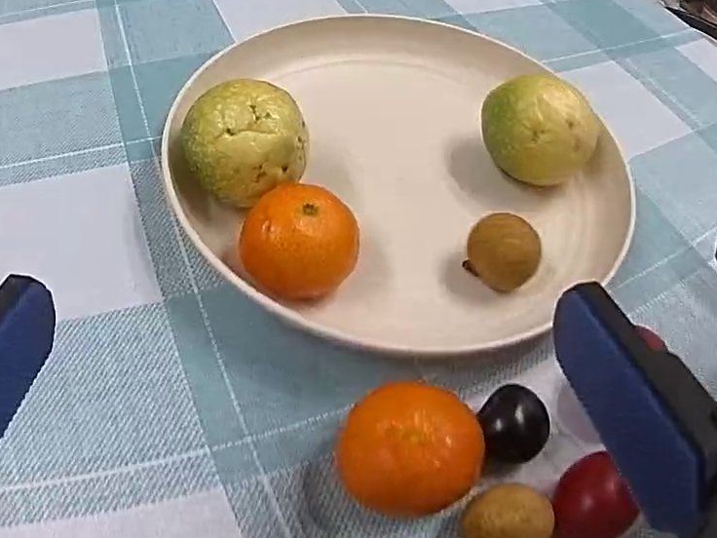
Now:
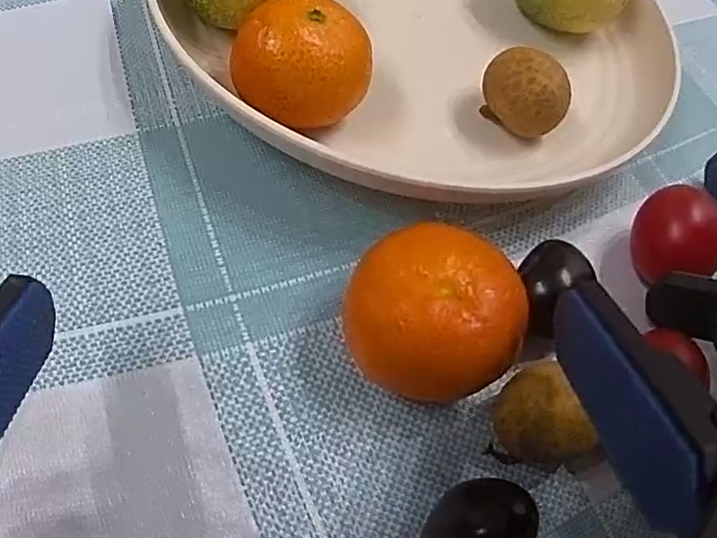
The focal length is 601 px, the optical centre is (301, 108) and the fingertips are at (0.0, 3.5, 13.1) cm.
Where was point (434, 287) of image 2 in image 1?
[404, 436]
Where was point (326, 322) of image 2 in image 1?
[325, 456]
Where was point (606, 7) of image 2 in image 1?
[572, 164]
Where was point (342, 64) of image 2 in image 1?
[332, 249]
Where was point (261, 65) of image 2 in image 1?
[265, 253]
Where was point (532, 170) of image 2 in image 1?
[500, 326]
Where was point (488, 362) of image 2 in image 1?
[450, 488]
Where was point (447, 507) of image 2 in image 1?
out of view
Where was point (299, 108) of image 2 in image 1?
[298, 286]
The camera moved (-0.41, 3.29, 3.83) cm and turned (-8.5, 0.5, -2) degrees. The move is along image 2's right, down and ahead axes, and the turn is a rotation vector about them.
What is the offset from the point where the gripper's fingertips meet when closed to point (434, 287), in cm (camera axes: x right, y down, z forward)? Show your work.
In image 1: (404, 436)
Lens distortion: too large to triangulate
Depth by eye ≈ 13.0 cm
Right of the camera ≈ 3.0 cm
Down from the camera ≈ 4.1 cm
Offset = (right, down, depth) - fingertips = (3.0, 4.1, 13.0) - (0.0, 3.5, 13.1) = (3.0, 0.6, -0.1) cm
Between the fingers? maybe
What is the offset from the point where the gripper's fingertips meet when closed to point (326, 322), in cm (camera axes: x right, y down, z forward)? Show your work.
In image 1: (325, 456)
Lens distortion: too large to triangulate
Depth by eye ≈ 16.0 cm
Right of the camera ≈ 0.7 cm
Down from the camera ≈ 6.0 cm
Offset = (right, down, depth) - fingertips = (0.7, 6.0, 16.0) - (0.0, 3.5, 13.1) = (0.7, 2.5, 2.9) cm
Between the fingers? no
